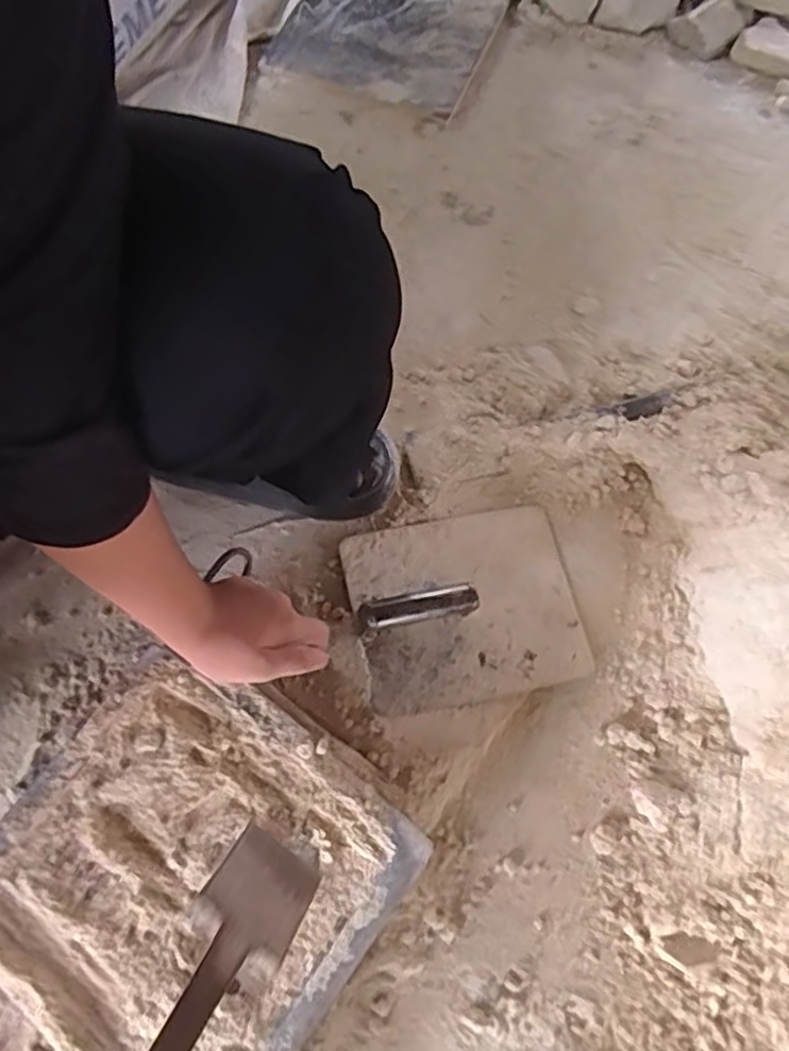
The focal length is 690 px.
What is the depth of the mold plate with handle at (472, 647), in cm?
62.2
